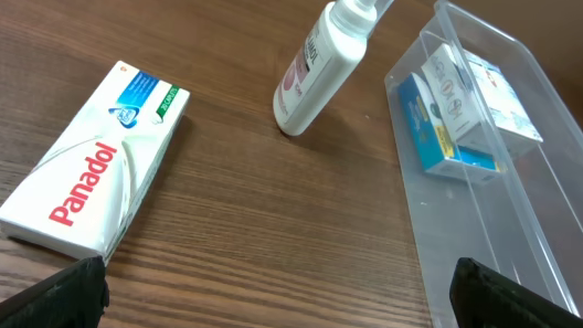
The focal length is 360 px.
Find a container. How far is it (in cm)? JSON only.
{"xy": [499, 229], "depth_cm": 22.3}
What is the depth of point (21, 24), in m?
0.249
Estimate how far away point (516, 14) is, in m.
0.623
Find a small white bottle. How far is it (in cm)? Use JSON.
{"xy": [330, 54], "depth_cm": 23.3}
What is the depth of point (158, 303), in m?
0.190
